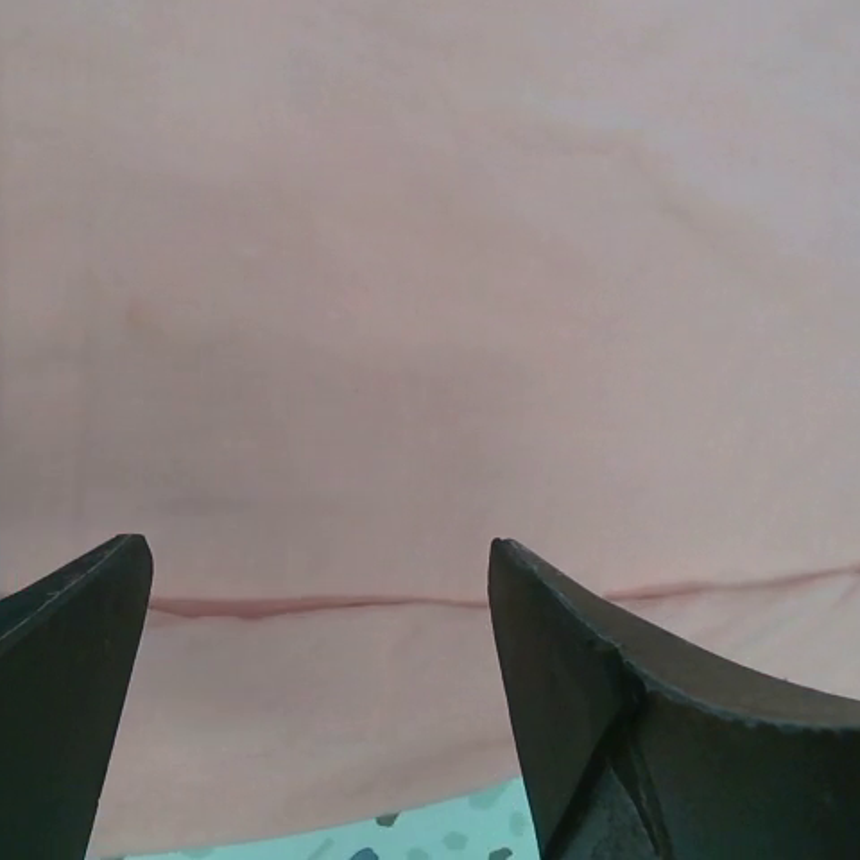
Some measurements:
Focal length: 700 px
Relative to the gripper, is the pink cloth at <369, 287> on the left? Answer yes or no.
no
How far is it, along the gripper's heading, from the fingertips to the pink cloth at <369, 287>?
11.7 cm
